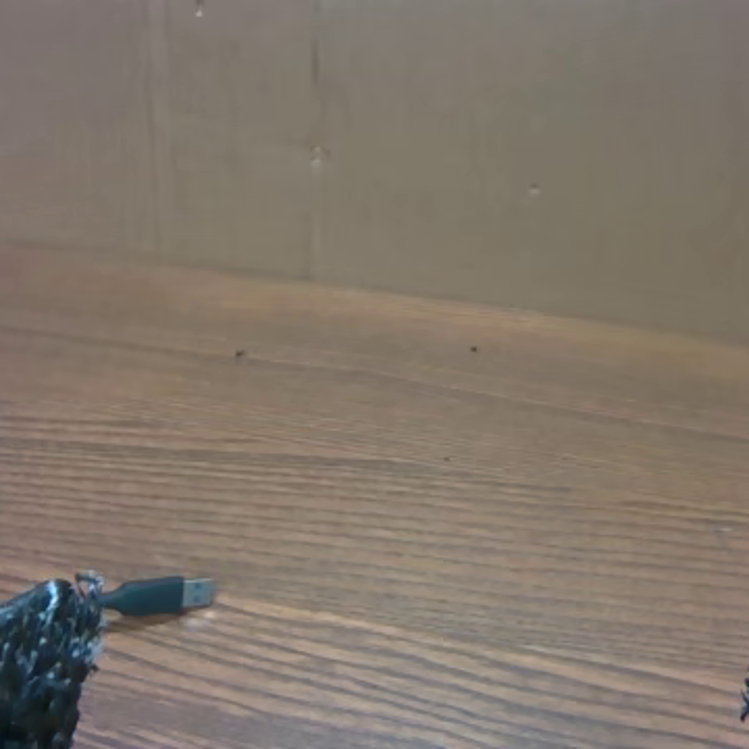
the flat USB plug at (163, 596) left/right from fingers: 124 mm left
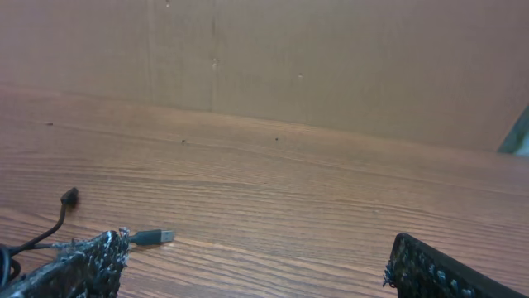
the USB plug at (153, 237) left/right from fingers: 124 mm left
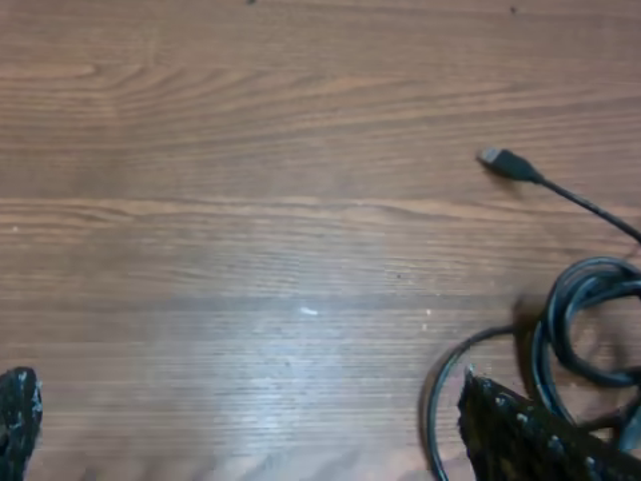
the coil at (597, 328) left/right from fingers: 230 mm right
